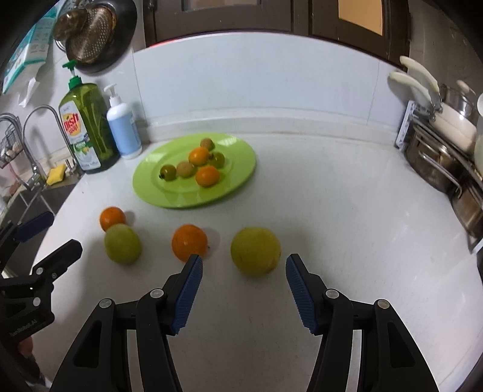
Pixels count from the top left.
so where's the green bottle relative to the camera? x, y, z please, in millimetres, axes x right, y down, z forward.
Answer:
(-333, -131, 295)
